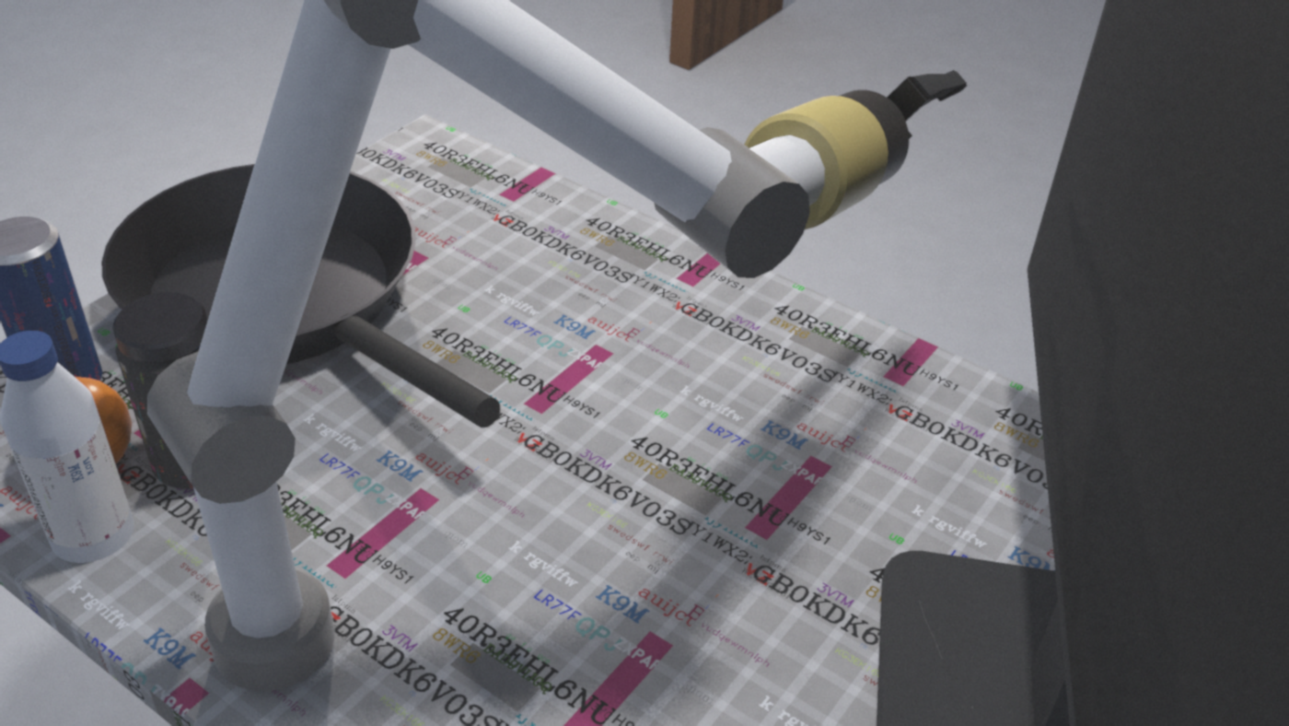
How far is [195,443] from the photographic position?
24.55 inches

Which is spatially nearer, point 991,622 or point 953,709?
point 953,709

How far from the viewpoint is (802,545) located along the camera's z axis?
85.7cm

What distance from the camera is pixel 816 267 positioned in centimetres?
218.5

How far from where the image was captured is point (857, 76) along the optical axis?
2.70m

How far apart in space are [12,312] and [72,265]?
1.35 meters

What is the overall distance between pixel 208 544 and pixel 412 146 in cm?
49.7

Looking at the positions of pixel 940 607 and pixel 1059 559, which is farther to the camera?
pixel 940 607

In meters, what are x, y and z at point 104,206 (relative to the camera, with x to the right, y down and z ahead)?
(-0.943, -0.273, 2.239)

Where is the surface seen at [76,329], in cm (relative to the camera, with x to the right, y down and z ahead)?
(-40.0, -2.4, 90.4)

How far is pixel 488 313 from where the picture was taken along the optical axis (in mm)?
1028

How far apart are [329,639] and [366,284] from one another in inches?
14.21

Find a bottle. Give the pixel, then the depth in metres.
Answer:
(62,451), 0.762 metres

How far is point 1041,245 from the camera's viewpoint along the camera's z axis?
877mm

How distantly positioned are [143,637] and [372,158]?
0.55m

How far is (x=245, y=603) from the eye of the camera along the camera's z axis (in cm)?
72.2

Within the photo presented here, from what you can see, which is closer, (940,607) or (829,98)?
(829,98)

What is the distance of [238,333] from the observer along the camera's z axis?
0.61 metres
